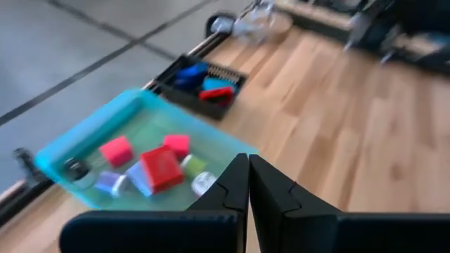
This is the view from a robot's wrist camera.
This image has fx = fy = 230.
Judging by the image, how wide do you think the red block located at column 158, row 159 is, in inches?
about 1.8 inches
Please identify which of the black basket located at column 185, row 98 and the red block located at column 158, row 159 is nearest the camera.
the red block
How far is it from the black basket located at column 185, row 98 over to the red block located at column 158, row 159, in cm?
about 13.9 centimetres
